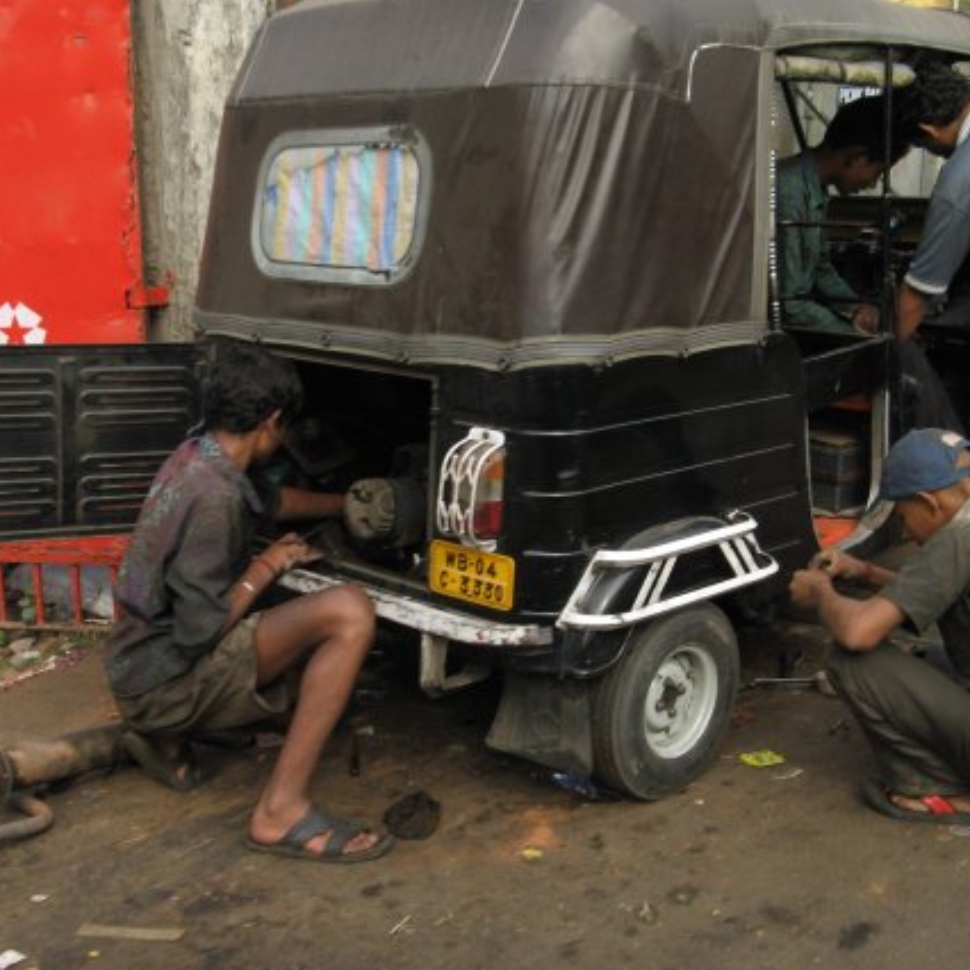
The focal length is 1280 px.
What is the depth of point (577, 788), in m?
3.736
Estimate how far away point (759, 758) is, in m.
3.949
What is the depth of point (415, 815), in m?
3.650
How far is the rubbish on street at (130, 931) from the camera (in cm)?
315.0
